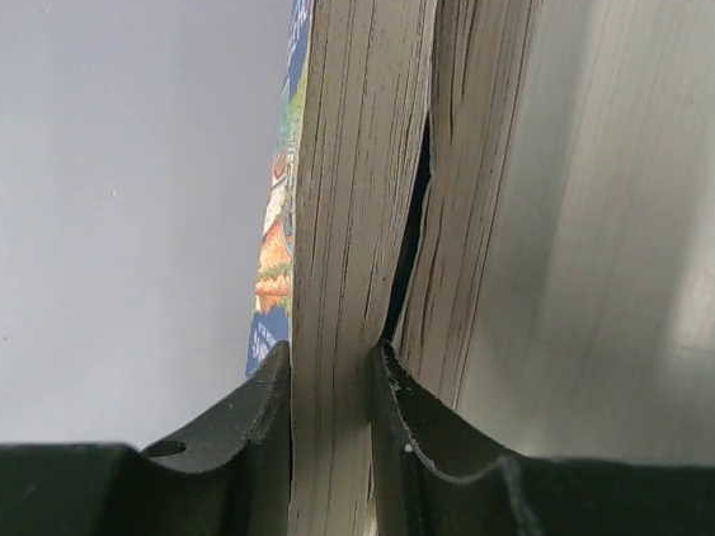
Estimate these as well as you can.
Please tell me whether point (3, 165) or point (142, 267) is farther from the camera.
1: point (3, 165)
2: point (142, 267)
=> 2
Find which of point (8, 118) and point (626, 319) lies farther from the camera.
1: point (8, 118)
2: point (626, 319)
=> 1
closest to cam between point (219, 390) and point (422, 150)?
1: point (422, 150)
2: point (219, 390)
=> 1
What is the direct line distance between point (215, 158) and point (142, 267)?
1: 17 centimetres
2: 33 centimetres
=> 1
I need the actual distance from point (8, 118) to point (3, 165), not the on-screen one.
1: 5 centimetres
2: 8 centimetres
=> 1
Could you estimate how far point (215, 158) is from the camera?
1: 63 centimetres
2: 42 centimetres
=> 1
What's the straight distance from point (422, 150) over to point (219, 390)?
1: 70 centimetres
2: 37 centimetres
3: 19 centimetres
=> 1
